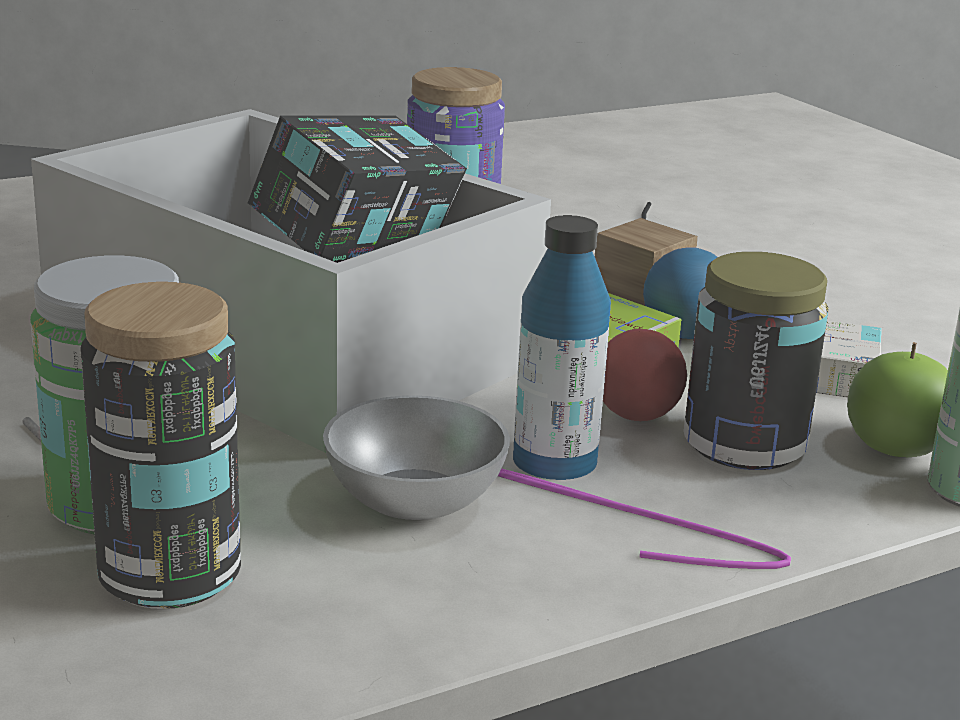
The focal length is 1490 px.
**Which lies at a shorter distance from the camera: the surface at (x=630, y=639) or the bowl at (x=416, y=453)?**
the surface at (x=630, y=639)

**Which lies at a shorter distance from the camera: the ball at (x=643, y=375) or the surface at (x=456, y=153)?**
the ball at (x=643, y=375)

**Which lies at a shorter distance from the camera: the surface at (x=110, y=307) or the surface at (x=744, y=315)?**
the surface at (x=110, y=307)

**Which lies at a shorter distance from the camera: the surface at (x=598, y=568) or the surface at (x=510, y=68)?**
the surface at (x=598, y=568)

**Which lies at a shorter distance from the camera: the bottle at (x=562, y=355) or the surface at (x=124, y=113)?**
the bottle at (x=562, y=355)

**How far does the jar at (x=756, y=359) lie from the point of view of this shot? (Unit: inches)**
~34.6 in

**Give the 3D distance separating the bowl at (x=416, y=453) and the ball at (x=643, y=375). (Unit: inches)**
~6.0 in

